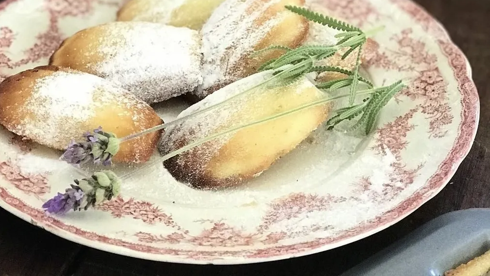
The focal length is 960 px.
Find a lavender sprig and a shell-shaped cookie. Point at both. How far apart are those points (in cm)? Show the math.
Lavender sprig: pixel (85, 193), depth ≈ 38.4 cm
Shell-shaped cookie: pixel (71, 110), depth ≈ 42.5 cm
Offset across the image ≈ 3.4 cm
Depth offset = 42.5 - 38.4 = 4.1 cm
Total distance = √(offset across the image² + depth offset²) = √(3.4² + 4.1²) = 5.3 cm
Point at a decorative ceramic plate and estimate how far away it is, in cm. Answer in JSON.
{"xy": [252, 207], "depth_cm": 41.0}
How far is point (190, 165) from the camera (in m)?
0.42
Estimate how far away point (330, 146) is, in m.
0.45
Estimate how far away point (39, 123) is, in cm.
42.5
